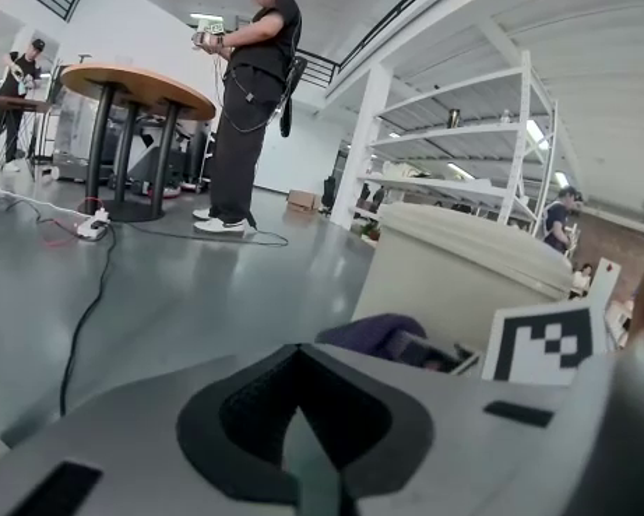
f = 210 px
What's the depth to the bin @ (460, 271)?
22.0 cm
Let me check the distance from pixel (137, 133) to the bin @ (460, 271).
221.9 cm
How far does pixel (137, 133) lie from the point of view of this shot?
119.3 cm
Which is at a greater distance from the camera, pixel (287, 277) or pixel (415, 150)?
pixel (415, 150)
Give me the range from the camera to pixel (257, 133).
100.5 cm
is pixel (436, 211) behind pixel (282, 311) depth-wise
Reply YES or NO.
NO
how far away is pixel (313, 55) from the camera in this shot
369.0 cm
